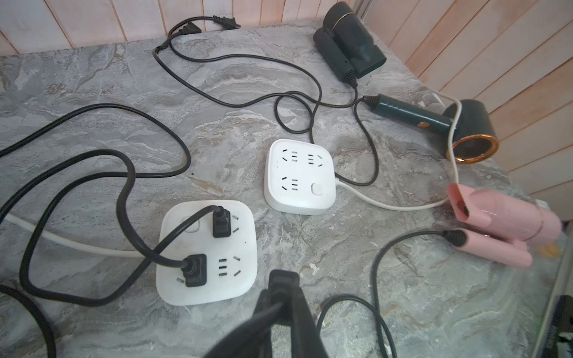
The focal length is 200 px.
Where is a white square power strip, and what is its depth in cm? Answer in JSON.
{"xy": [299, 168], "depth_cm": 27.1}
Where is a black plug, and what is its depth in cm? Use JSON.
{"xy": [221, 217], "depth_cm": 19.9}
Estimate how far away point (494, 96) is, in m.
0.467
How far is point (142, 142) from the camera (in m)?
0.262
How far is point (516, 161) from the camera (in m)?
0.481
